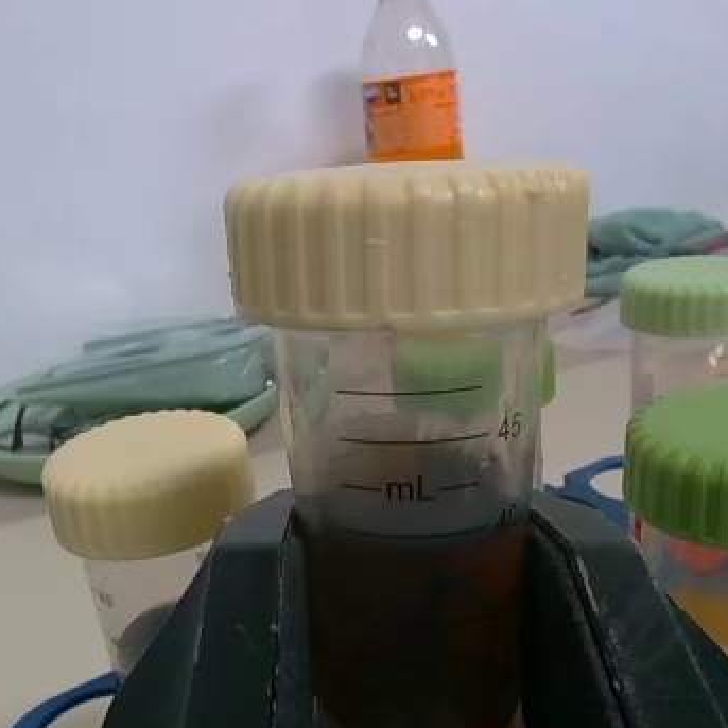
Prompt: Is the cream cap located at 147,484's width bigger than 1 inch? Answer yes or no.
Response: yes

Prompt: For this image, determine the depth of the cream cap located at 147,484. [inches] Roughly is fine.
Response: 5 inches

